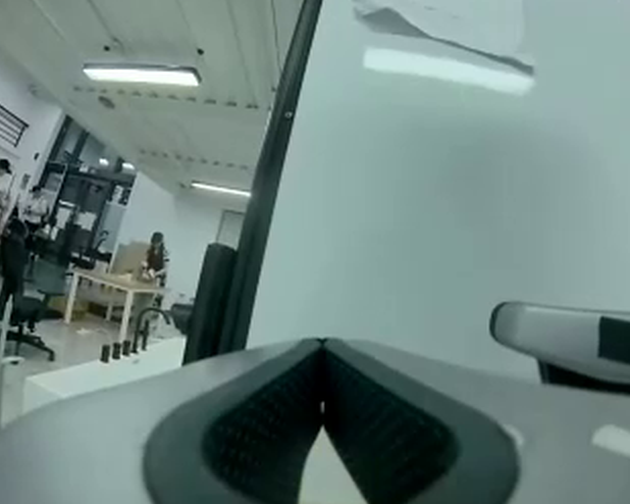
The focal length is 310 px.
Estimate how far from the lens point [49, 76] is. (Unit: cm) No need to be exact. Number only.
227
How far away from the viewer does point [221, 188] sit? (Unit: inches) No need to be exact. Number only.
128
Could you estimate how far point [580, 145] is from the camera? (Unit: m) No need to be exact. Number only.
0.22
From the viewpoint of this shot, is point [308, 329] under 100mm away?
No
